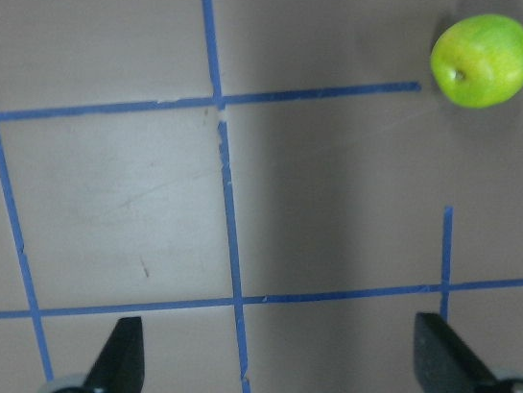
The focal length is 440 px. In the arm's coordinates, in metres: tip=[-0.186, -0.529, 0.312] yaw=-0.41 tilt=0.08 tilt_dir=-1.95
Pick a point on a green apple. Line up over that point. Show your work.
Green apple: pixel (483, 56)
Spot straight below the gripper: (254, 160)
Error right in the picture ≈ 0.194 m
Error up in the picture ≈ 0.100 m
Picture right, in the arm's axes = (cos(yaw), sin(yaw)) = (cos(-0.41), sin(-0.41)) = (0.917, -0.399)
Picture up, in the arm's axes = (-sin(yaw), cos(yaw)) = (0.399, 0.917)
Move = error right × picture right + error up × picture up = 0.194 × (0.917, -0.399) + 0.100 × (0.399, 0.917) = (0.218, 0.014) m
New position = tip + move = (-0.186, -0.529) + (0.218, 0.014) = (0.032, -0.515) m
Length of the move = √(0.218² + 0.014²) = 0.218 m
Lined up before moving (within 0.02 m)? 0.218 ≥ 0.02, so no
